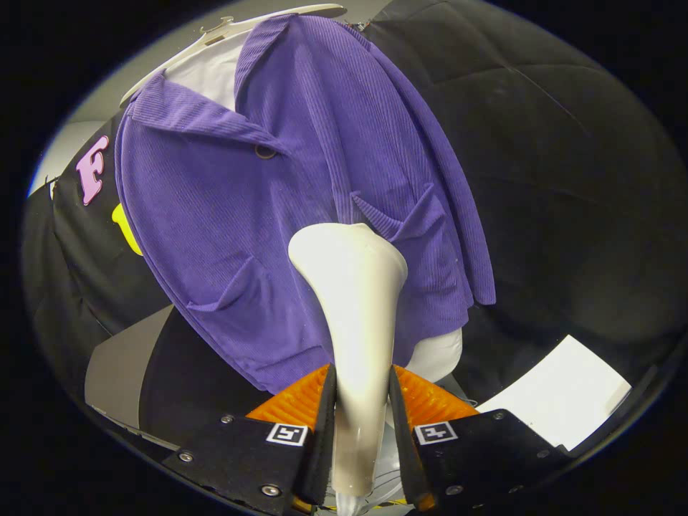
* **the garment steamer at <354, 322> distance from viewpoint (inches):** 5.2
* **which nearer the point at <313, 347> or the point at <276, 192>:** point at <276, 192>
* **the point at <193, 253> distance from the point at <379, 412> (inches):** 9.6
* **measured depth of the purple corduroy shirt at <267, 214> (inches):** 8.4
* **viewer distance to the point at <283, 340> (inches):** 10.6
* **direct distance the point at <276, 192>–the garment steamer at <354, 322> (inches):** 5.8
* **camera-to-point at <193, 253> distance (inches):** 8.7
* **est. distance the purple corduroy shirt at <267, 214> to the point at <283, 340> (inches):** 6.8
